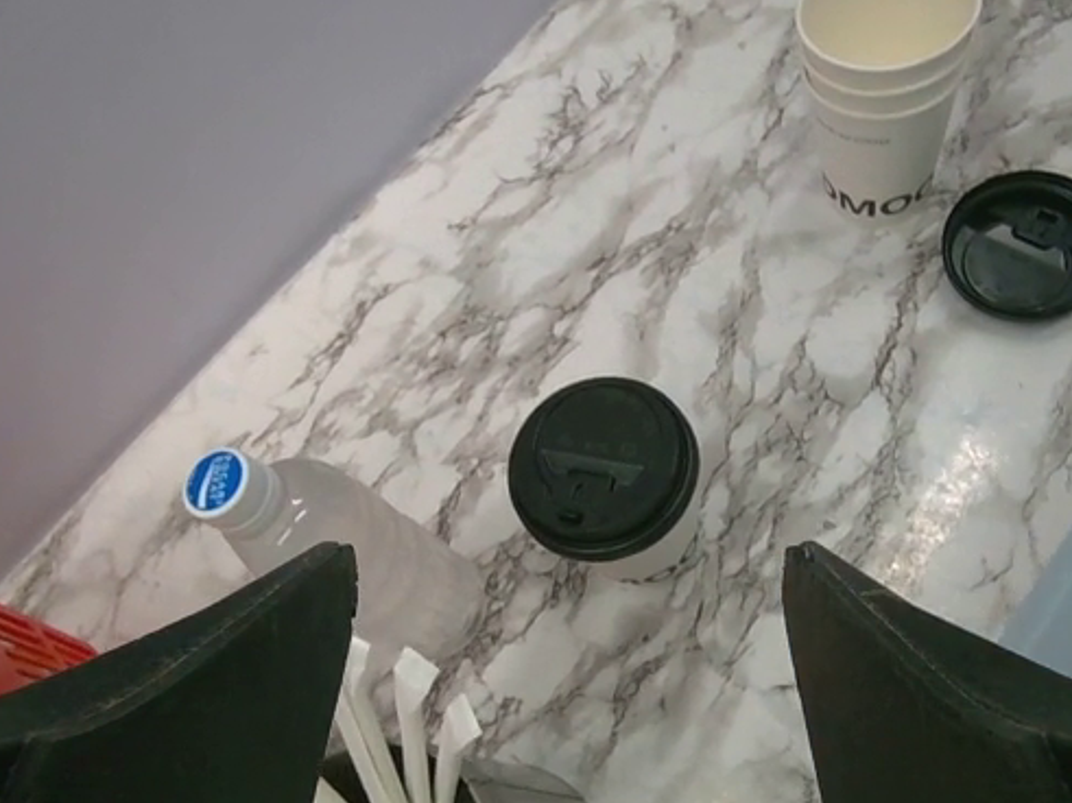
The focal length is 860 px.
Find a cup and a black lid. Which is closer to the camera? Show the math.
Cup: at (889, 14), depth ≈ 45.1 cm
Black lid: at (1029, 243), depth ≈ 49.7 cm
Comparison: 45.1 < 49.7
Closer to the camera: cup
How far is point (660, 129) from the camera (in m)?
0.62
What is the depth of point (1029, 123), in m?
0.54
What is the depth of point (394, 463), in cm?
55.9
